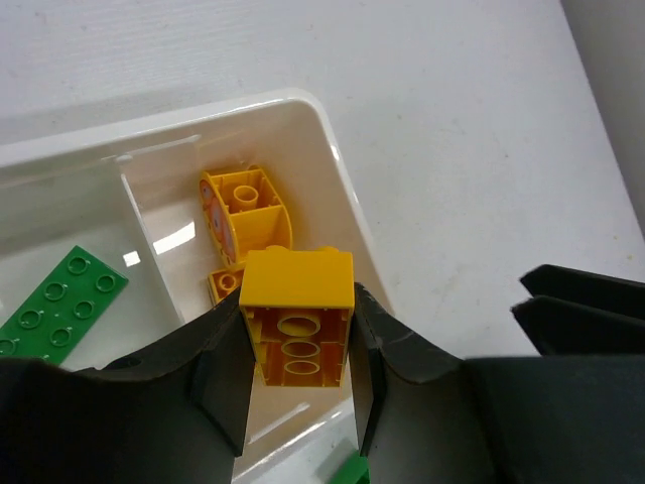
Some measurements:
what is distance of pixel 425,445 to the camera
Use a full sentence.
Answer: Looking through the camera, pixel 425,445 is about 5.7 centimetres away.
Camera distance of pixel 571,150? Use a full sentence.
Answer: The depth of pixel 571,150 is 42.0 centimetres.
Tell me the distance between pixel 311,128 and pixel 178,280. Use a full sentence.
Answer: The estimated distance from pixel 178,280 to pixel 311,128 is 11.9 centimetres.
